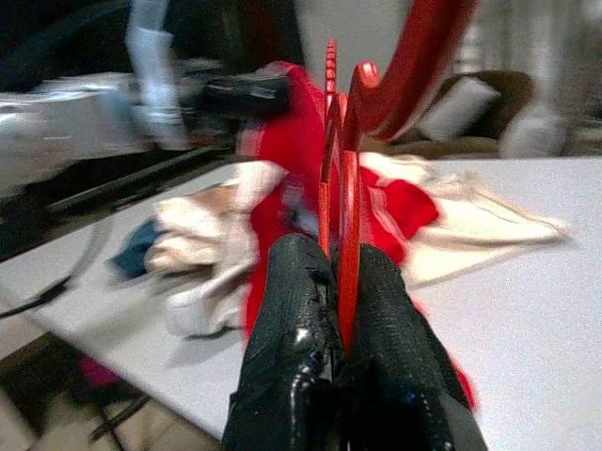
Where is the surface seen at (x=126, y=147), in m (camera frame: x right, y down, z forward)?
(-0.134, -0.059, 0.294)

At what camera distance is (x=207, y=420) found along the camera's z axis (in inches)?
12.05

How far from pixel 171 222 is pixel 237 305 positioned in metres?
0.224

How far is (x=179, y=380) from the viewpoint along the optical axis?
13.89 inches

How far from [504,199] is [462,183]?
0.205 ft

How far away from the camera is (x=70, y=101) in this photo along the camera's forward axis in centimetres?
26.6

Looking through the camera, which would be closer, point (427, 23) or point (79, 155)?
point (427, 23)

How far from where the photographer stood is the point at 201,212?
57.3cm

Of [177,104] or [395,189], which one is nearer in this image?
[177,104]

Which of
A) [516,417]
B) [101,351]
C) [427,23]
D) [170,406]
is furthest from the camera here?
[101,351]

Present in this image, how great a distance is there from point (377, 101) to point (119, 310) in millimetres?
509

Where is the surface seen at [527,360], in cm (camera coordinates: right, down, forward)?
(17.5, 10.4, 29.2)

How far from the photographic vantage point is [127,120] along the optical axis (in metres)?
0.285

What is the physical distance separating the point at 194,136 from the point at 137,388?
0.244m

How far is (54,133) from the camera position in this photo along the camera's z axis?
270 mm

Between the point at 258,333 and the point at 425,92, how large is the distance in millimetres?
46

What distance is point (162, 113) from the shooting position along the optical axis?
10.74 inches

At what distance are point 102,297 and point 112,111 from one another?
34.7cm

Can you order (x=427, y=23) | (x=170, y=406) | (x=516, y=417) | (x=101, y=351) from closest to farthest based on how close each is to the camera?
(x=427, y=23) → (x=516, y=417) → (x=170, y=406) → (x=101, y=351)

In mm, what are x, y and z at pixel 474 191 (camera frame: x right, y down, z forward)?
(262, -50, 572)

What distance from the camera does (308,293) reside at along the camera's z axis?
0.066 metres

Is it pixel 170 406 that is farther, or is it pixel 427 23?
pixel 170 406

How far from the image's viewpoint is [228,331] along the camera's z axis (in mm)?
399
